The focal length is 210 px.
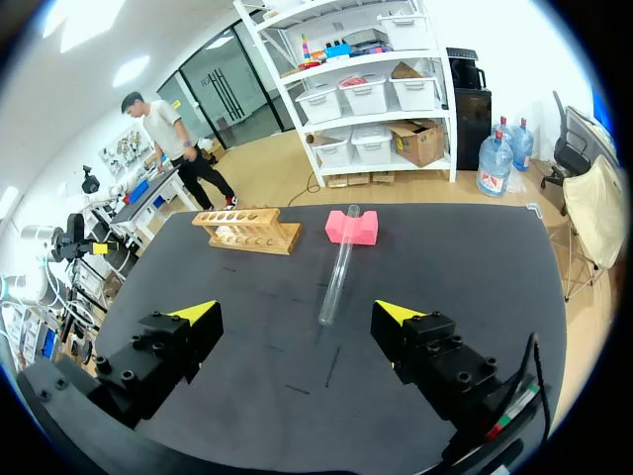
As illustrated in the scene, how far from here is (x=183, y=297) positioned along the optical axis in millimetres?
405

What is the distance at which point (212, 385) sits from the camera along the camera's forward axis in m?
0.24

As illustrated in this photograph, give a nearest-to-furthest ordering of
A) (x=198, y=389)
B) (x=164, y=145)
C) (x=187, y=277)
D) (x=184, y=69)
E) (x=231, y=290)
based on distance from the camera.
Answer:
(x=198, y=389)
(x=231, y=290)
(x=187, y=277)
(x=164, y=145)
(x=184, y=69)

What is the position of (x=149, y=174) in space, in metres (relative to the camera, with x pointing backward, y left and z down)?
(-2.932, 2.762, -1.010)

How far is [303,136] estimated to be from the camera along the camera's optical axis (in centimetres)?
150.8

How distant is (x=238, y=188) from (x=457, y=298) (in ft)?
8.51

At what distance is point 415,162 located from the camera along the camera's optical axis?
1.33 meters

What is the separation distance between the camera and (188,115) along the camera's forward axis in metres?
3.82

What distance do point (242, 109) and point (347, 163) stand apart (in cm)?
293.3

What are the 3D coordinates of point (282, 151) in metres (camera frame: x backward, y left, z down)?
(-2.806, 0.293, -1.113)

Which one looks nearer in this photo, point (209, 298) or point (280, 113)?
point (209, 298)

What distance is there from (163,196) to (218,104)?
2172mm

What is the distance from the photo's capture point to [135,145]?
3340mm

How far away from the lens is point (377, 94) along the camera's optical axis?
3.457ft

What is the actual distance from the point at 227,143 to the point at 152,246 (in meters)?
4.19

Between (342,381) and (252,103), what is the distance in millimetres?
4054

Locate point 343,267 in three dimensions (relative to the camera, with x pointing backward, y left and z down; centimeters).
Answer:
(-30.6, -6.1, 5.5)

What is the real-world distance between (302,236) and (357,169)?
1.35 meters

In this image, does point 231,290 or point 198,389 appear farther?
point 231,290

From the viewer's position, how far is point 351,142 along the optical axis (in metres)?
1.54

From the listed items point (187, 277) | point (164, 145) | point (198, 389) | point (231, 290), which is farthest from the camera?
point (164, 145)

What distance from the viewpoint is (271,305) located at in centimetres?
32.2

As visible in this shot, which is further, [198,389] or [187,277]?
[187,277]
